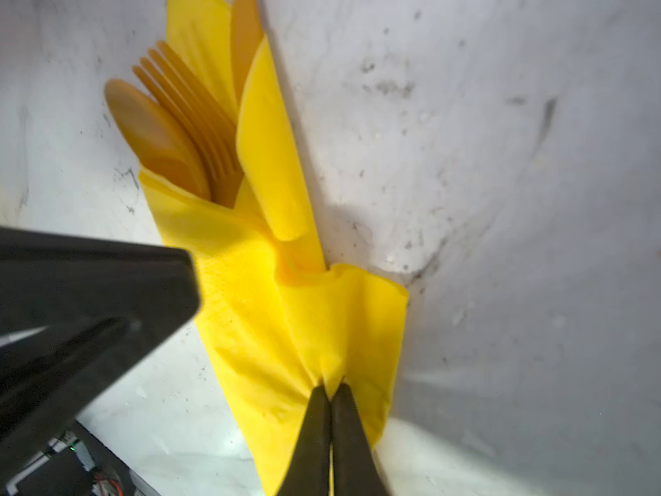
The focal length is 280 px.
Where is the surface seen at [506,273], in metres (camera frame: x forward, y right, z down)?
(0.065, 0.041, 0.005)

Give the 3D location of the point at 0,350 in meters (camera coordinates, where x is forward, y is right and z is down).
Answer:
(0.071, -0.085, 0.025)

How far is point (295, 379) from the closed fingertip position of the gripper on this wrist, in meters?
0.012

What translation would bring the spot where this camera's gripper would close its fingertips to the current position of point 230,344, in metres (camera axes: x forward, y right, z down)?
(0.010, -0.036, -0.014)

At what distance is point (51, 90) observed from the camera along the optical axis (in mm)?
144

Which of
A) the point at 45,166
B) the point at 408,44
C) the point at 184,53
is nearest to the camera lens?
the point at 408,44

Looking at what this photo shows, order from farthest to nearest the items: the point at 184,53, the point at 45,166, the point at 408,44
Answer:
the point at 45,166, the point at 184,53, the point at 408,44

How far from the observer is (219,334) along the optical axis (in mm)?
106

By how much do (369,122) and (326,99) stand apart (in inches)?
0.53

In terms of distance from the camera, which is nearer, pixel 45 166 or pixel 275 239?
pixel 275 239

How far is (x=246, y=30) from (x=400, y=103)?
46mm

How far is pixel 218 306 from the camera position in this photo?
101 millimetres

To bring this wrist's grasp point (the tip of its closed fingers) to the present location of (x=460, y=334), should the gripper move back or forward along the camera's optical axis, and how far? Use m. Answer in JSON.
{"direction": "back", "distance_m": 0.020}

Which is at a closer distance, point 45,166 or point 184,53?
point 184,53

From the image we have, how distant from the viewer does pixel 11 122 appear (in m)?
0.184

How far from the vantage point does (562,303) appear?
62 mm

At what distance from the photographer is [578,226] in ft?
0.185

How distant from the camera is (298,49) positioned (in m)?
0.072

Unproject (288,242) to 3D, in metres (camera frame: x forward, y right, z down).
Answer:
(0.082, -0.013, -0.002)

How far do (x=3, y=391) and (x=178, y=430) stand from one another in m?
0.161

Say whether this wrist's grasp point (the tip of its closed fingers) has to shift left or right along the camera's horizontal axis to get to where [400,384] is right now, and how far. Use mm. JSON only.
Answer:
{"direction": "right", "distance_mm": 25}

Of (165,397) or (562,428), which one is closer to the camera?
(562,428)

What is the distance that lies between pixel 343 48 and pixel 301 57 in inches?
0.48

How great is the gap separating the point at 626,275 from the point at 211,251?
0.106 m

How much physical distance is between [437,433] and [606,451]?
0.131 ft

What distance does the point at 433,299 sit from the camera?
7.6 cm

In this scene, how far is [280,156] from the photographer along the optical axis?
0.076m
